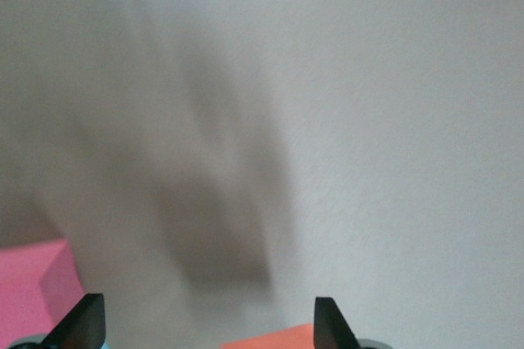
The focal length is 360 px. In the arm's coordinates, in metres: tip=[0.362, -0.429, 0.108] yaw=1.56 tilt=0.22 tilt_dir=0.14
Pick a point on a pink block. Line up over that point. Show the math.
Pink block: pixel (16, 296)
Going straight down, the gripper lands at: (213, 215)
Gap right in the image ~ -0.127 m
Gap up in the image ~ -0.027 m
Image right, in the arm's axes = (cos(yaw), sin(yaw)) = (cos(1.56), sin(1.56)) = (0.011, 1.000)
Image up, in the arm's axes = (-sin(yaw), cos(yaw)) = (-1.000, 0.011)
Move = gap right * image right + gap up * image up = -0.127 * (0.011, 1.000) + (-0.027) * (-1.000, 0.011) = (0.026, -0.127) m
Goal = tip + move = (0.362, -0.429) + (0.026, -0.127) = (0.388, -0.556) m
Length of the move = sqrt(0.026**2 + (-0.127)**2) = 0.130 m
Lined up before the move (within 0.02 m)? 0.130 >= 0.02, so no
